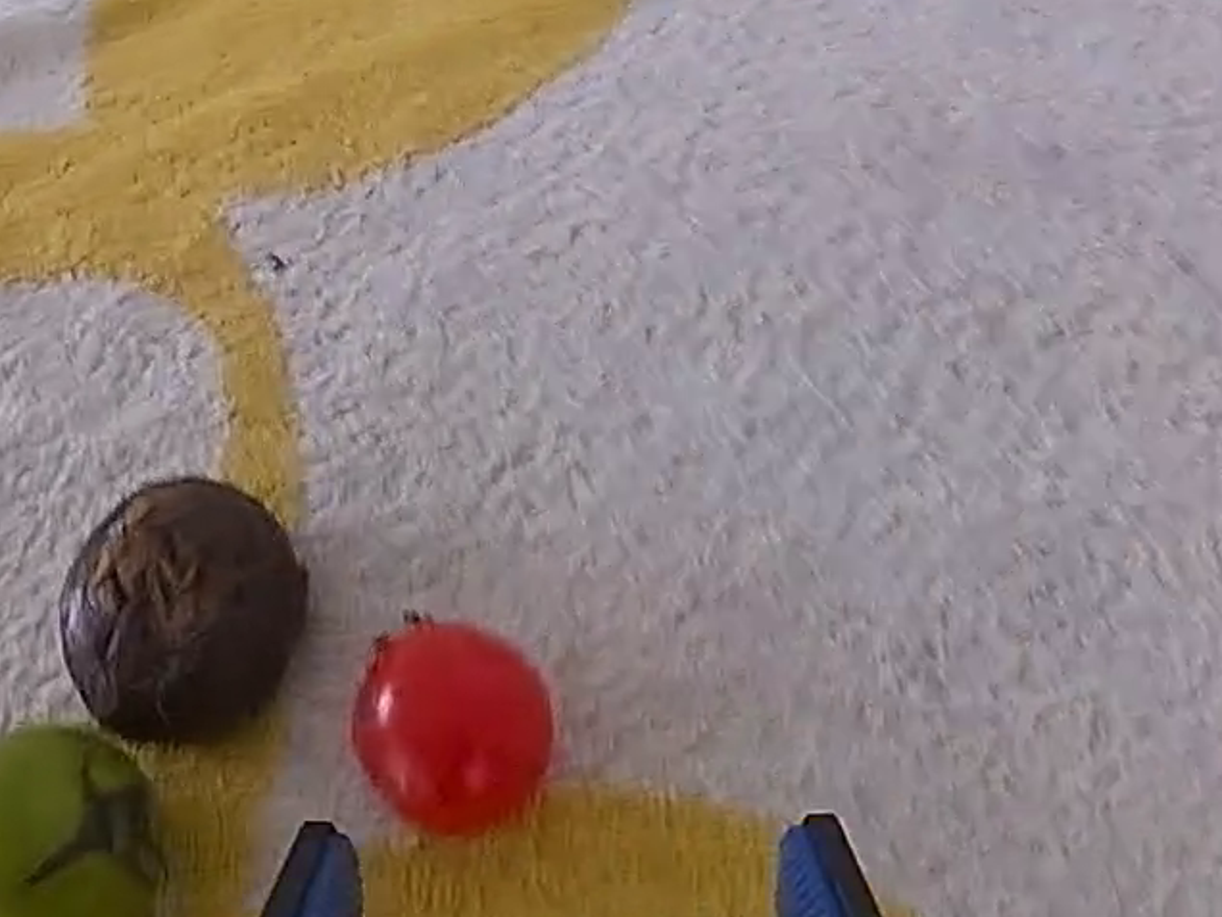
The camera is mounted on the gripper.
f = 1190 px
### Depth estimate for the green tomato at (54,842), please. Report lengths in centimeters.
About 14.0 cm.

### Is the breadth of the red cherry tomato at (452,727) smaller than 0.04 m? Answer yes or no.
Yes.

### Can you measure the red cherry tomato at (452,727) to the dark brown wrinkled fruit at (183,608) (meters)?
About 0.044 m.

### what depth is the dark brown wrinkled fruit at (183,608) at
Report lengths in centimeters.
About 15.8 cm.

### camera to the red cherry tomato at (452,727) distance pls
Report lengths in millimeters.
About 143 mm.

